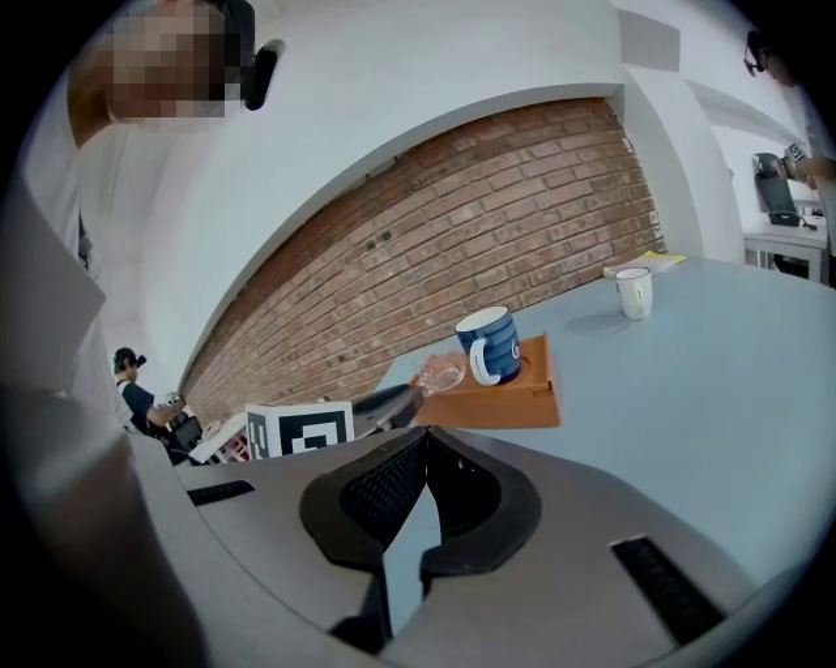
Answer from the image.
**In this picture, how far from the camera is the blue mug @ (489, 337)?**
22.4cm.

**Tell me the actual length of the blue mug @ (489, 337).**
10.4cm.

